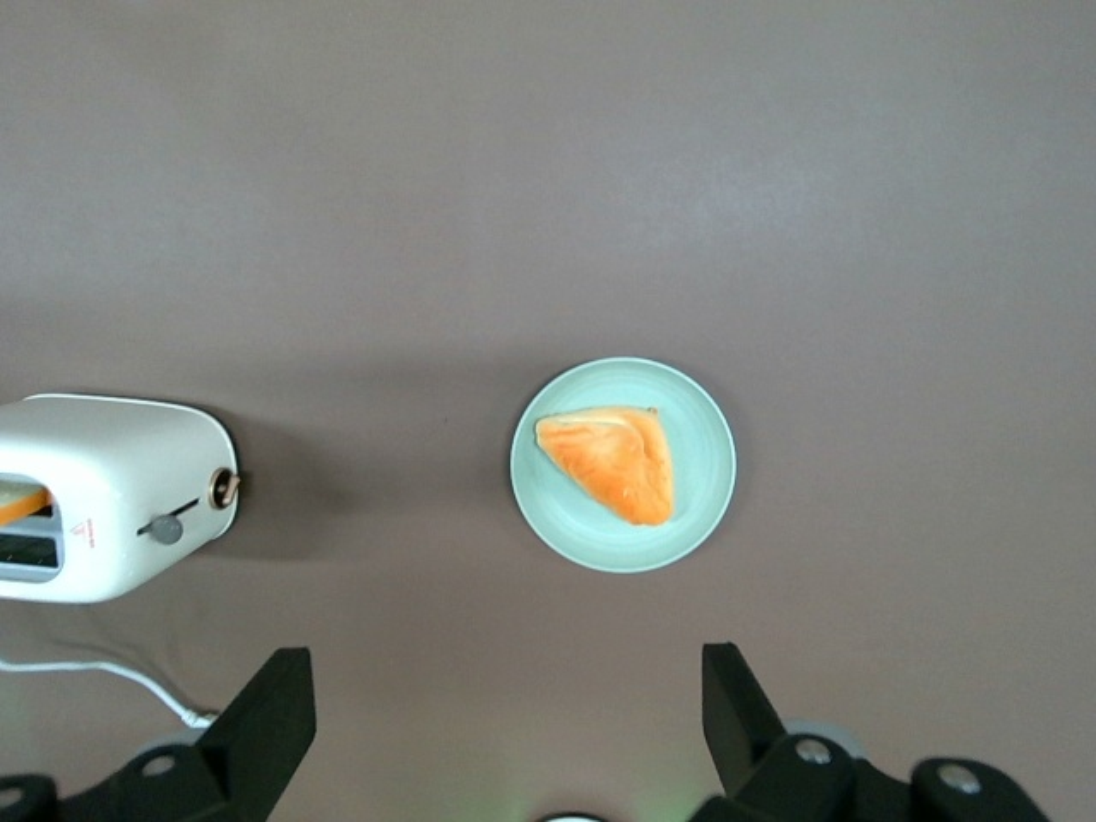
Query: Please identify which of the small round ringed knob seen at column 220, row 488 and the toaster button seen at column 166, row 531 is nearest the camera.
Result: The toaster button, by the look of it.
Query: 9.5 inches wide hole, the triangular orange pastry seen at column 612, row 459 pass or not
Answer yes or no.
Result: Yes
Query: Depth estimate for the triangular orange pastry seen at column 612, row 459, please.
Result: Approximately 56.2 centimetres.
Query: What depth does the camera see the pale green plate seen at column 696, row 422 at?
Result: It's about 58.1 centimetres away.
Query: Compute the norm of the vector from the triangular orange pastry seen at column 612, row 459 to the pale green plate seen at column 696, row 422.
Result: 8.4 centimetres or so.
